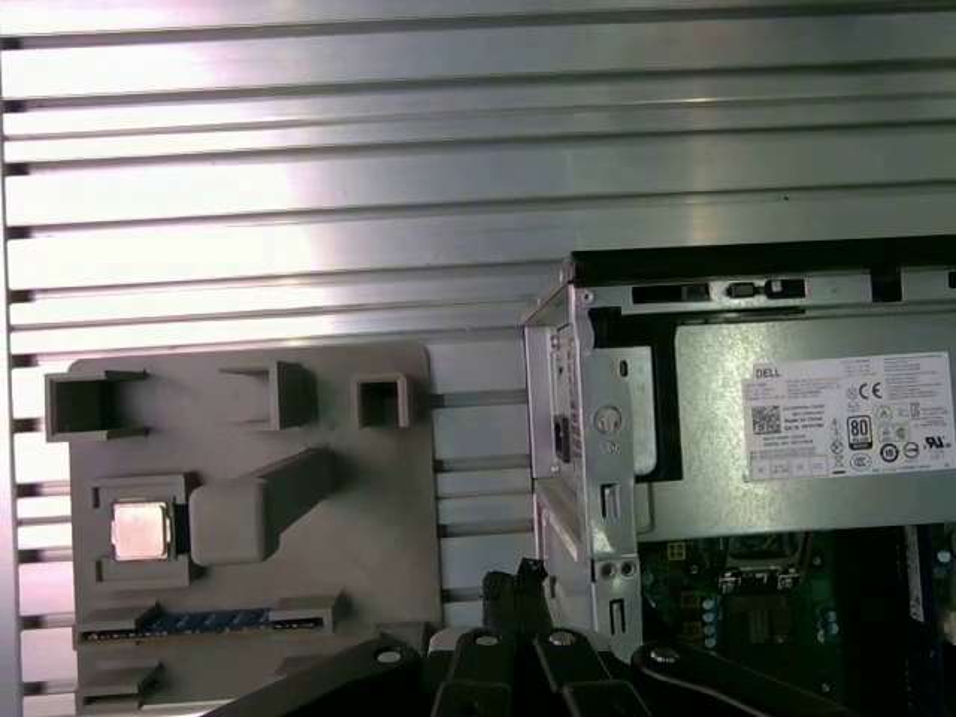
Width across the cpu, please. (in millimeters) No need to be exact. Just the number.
34

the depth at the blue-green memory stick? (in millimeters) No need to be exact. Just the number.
344

